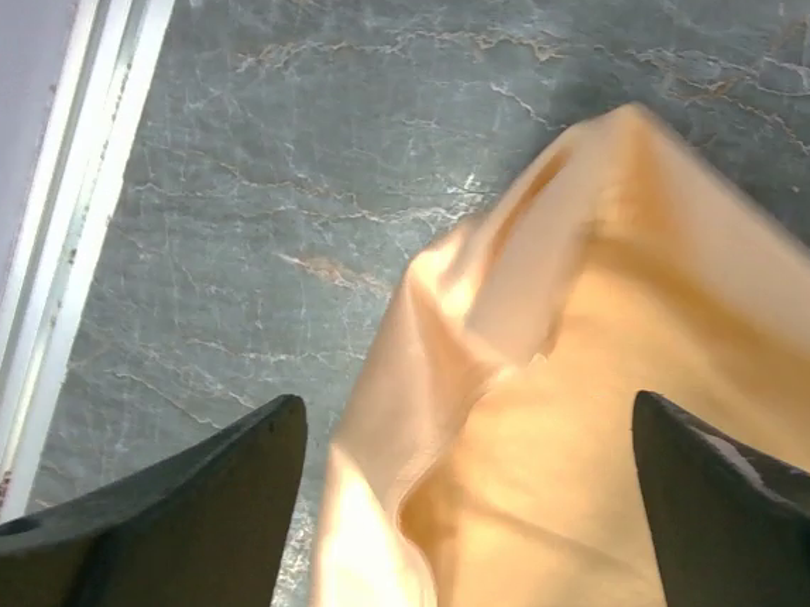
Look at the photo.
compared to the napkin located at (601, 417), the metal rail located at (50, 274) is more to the left in this shot.
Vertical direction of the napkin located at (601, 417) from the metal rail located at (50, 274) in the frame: down
